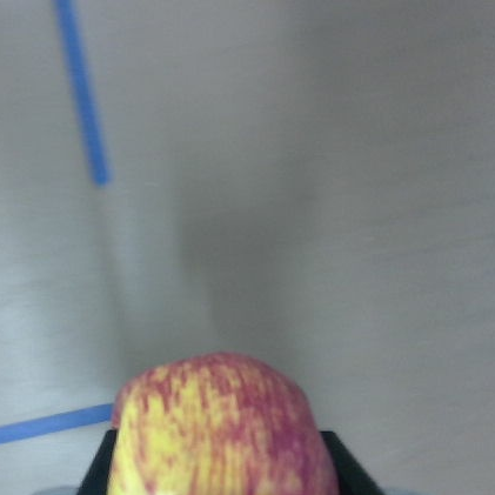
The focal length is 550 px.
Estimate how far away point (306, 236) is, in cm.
28.6
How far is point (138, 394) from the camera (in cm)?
13.1
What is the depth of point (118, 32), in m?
0.268
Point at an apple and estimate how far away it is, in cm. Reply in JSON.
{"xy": [222, 476], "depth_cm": 10.8}
